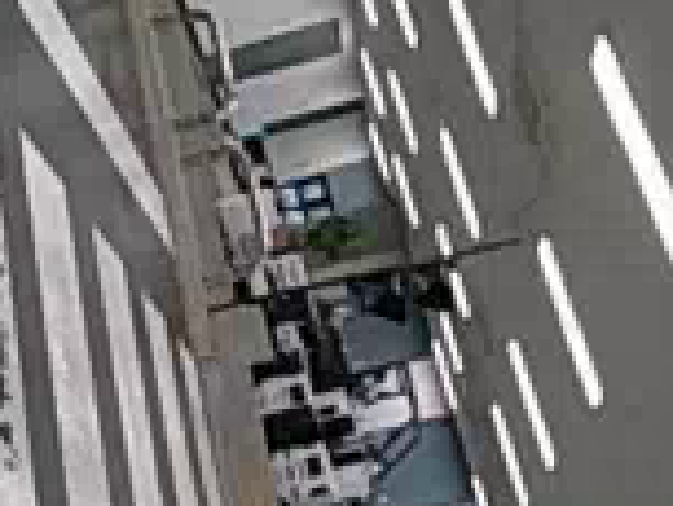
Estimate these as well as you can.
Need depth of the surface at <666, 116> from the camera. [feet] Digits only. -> 15.0
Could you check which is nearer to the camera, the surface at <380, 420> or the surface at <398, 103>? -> surface at <398, 103>
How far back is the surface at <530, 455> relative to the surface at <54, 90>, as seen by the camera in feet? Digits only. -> 13.1
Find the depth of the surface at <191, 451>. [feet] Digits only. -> 19.4
